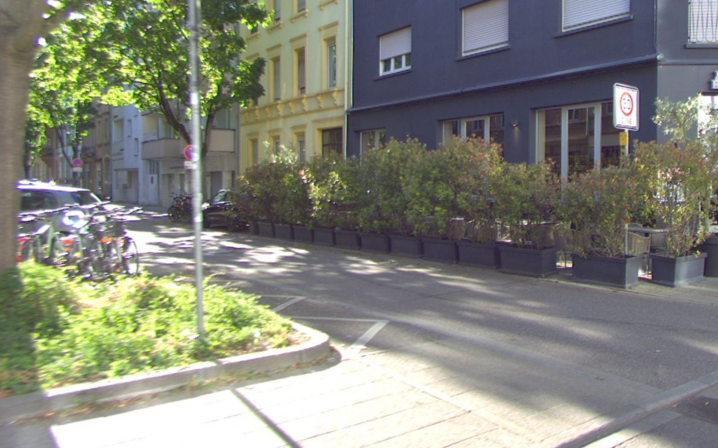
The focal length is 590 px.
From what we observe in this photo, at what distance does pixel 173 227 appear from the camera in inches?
905

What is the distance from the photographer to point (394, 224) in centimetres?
1314

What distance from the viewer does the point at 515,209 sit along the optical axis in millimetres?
10275

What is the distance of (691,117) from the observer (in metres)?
9.36

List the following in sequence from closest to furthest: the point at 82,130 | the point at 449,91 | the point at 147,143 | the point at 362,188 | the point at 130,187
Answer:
1. the point at 362,188
2. the point at 449,91
3. the point at 147,143
4. the point at 130,187
5. the point at 82,130

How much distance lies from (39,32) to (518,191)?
7.32 metres

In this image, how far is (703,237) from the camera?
8256 millimetres

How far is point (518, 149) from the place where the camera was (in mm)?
15044

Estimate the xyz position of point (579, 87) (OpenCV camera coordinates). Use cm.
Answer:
(519, -309, 1334)

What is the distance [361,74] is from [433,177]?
1107cm

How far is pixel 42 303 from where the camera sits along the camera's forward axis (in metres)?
5.83

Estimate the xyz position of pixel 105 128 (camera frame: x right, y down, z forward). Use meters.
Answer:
(-21.73, -8.10, 54.50)

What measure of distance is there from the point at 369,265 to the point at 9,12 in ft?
22.8

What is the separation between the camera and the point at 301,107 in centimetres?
2491

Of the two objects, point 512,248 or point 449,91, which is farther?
point 449,91

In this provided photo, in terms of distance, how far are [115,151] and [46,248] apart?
4477 cm

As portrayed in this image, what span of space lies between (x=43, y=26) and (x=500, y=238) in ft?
26.1

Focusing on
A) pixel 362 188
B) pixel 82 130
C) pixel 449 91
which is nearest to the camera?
pixel 362 188

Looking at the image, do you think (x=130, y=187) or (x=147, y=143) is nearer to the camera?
(x=147, y=143)

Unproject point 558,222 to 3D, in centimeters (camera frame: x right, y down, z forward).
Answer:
(317, -1, 914)

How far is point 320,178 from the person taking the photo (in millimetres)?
14910

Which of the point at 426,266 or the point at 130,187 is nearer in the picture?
the point at 426,266

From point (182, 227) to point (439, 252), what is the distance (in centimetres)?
1359
